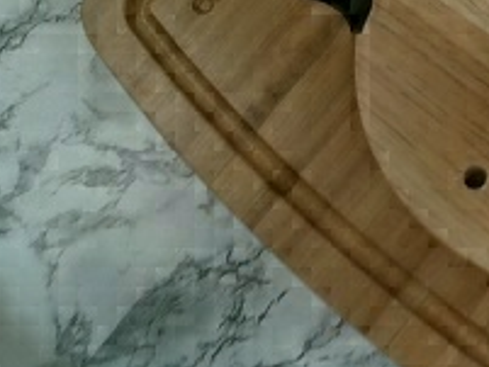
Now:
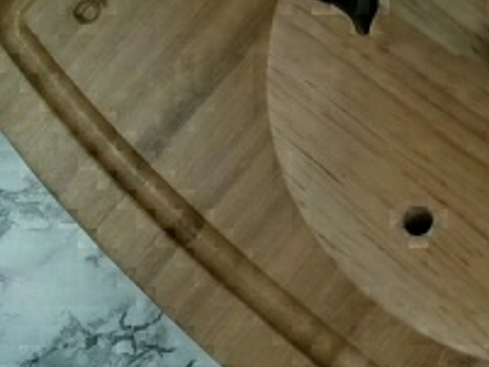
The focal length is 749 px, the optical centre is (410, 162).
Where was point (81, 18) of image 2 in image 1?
[198, 9]
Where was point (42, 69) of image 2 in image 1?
[165, 50]
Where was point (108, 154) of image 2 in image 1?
[221, 121]
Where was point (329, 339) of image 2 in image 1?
[399, 273]
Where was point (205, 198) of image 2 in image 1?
[300, 158]
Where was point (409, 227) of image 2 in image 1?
[468, 182]
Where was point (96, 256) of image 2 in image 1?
[206, 205]
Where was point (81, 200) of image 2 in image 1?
[200, 158]
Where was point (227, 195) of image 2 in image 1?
[317, 157]
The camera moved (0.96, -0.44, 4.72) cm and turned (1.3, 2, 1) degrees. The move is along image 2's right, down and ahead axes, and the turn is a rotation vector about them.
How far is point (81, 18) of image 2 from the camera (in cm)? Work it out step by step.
Match in image 1: (198, 9)
Lens distortion: small
Corrected for the turn = (198, 9) rotated by (-1.3, -2, -1) degrees = (168, 29)
Parallax in x = 168 - 81 = 87 px
Pixels from centre = 168 - 410 = -242 px
Depth = (focal length · move right - pixels from centre · move ahead) / parallax = (749 · 0.96 - (-242) · 4.72) / 87 = (719.04 - (-1142.24)) / 87 = 1861.28 / 87 = 21.4 cm
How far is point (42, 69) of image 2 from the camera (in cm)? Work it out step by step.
Match in image 1: (165, 50)
Lens distortion: small
Corrected for the turn = (165, 50) rotated by (-1.3, -2, -1) degrees = (135, 71)
Parallax in x = 135 - 42 = 93 px
Pixels from centre = 135 - 410 = -275 px
Depth = (focal length · move right - pixels from centre · move ahead) / parallax = (749 · 0.96 - (-275) · 4.72) / 93 = (719.04 - (-1298)) / 93 = 2017.04 / 93 = 21.7 cm
